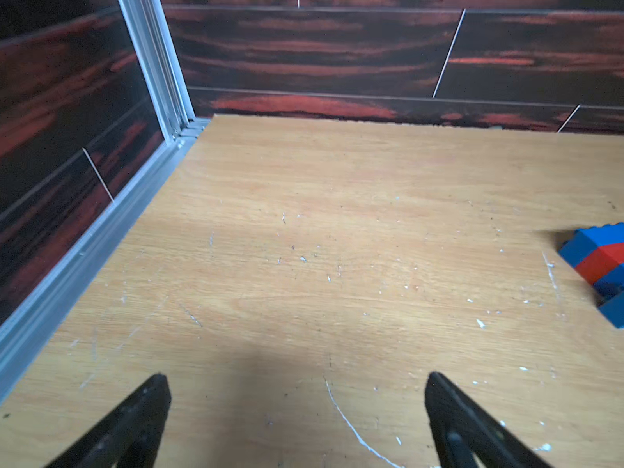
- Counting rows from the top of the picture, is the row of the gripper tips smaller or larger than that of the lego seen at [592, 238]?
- Larger.
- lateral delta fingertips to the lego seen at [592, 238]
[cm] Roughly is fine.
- Right by 28 centimeters.
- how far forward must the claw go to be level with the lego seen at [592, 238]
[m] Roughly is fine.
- 0.15 meters.
